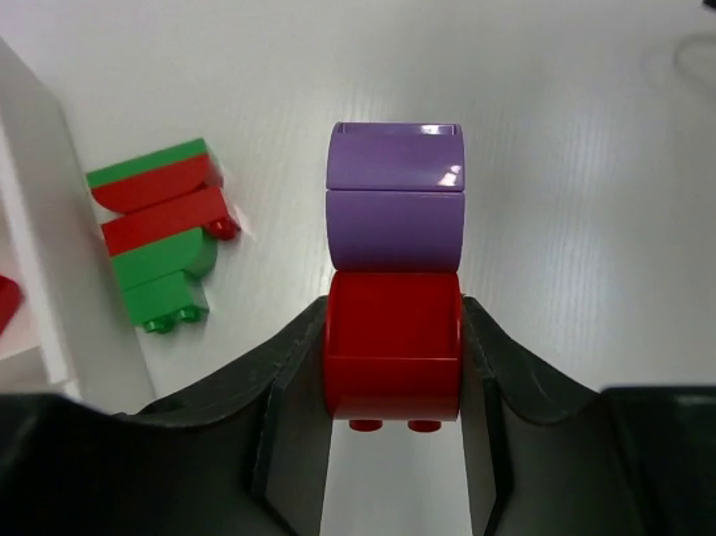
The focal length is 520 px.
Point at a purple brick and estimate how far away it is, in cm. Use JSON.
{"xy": [379, 231], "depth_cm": 12.2}
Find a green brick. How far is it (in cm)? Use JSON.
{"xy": [141, 165], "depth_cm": 27.7}
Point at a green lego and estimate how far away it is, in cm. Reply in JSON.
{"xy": [168, 300], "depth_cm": 26.3}
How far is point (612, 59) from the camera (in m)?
0.358
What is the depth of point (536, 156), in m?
0.336
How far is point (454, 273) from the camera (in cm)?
13.4
